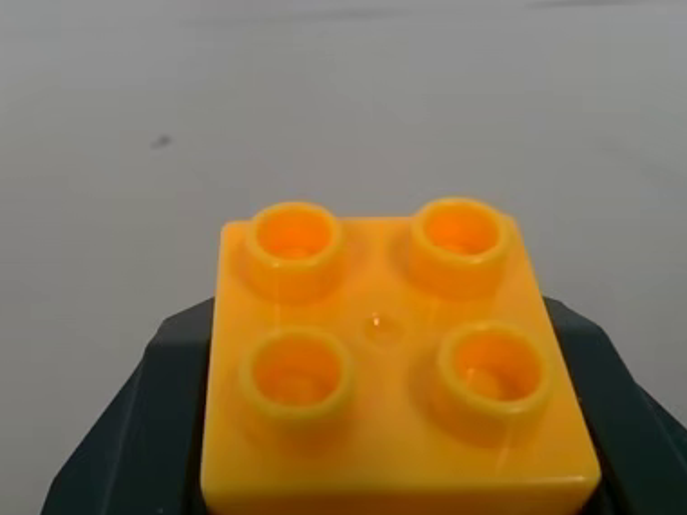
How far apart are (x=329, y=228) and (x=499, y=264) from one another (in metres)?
0.018

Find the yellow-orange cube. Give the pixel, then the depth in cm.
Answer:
(395, 411), 6.4 cm

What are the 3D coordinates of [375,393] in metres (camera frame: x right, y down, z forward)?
(0.003, 0.012, 0.065)

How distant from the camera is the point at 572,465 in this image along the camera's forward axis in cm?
6.2

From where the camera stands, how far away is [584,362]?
2.94 inches

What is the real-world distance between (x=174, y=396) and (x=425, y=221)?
0.102 feet

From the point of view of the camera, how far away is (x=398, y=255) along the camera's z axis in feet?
0.254

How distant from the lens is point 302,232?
0.249ft

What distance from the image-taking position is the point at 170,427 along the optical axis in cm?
6.4

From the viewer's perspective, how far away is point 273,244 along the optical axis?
0.247ft

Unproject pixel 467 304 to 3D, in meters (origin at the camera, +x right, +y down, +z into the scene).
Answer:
(0.012, 0.005, 0.074)

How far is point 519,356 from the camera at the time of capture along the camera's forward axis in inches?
2.59

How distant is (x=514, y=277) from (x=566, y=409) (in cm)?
1.6

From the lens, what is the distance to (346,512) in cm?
6.1
